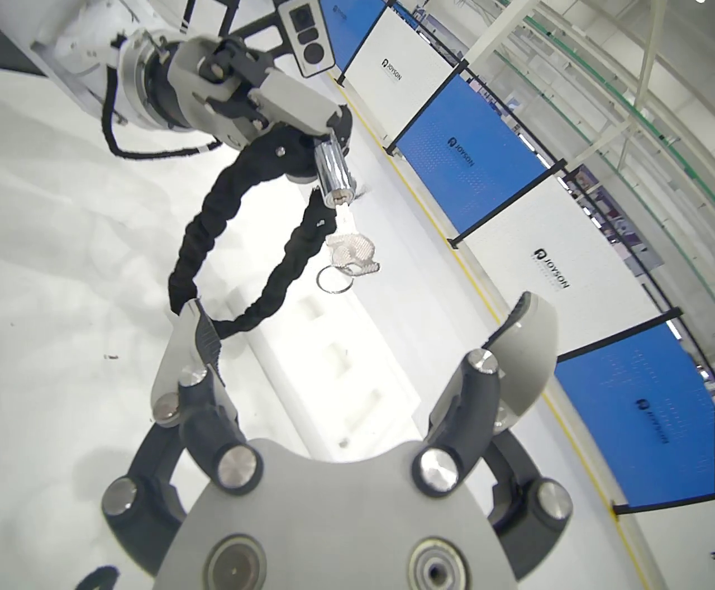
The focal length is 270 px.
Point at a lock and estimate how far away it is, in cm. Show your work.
Location: (334, 169)
Edges: (325, 140), (343, 204)
Span in the image = √((343 − 325)² + (204 − 140)²) = 66 px
Real span ≈ 4.1 cm
Depth = focal length × real span / span in the image = 270 × 4.1 / 66 = 16.8 cm
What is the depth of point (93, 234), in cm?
32.0
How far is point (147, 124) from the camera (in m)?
0.23
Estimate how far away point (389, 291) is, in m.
1.70
